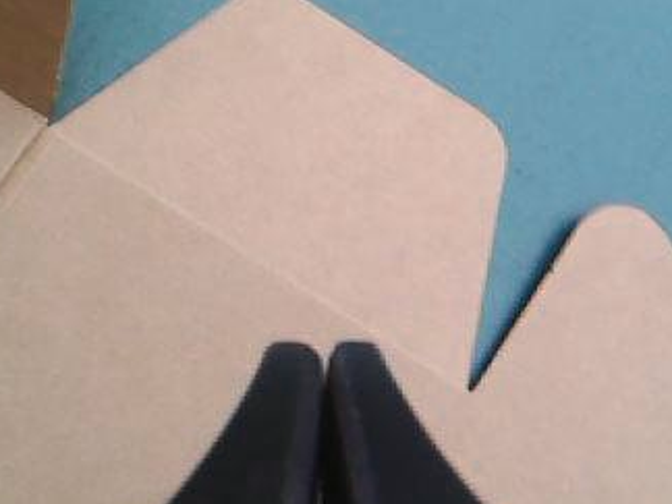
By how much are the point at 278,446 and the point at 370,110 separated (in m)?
0.311

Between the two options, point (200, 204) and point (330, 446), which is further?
point (200, 204)

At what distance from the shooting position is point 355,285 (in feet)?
1.267

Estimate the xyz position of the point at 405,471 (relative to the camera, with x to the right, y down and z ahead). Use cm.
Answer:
(0.6, 1.9, 9.2)

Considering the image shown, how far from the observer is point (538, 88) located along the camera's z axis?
1.361 ft

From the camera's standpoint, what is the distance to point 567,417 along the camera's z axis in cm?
39.7

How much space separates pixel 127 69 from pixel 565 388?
0.205 m

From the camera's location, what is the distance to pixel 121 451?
35.9cm

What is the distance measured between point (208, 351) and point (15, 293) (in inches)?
2.76

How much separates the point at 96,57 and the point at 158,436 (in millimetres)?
139

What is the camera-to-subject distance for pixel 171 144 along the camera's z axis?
378 mm

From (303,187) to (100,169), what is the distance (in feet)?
0.248

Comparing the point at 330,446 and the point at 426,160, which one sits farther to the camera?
the point at 426,160

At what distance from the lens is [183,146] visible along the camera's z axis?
0.379 metres

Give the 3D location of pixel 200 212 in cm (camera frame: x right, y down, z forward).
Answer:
(-5.0, -1.5, 37.7)

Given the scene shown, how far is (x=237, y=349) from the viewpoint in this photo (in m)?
0.373

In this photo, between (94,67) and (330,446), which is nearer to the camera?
(330,446)

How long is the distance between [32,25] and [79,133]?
52 millimetres

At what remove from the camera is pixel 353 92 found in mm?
396

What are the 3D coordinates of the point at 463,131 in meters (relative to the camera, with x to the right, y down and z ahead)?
(0.051, -0.048, 0.404)

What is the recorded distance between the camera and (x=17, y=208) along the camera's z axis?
36.2 cm
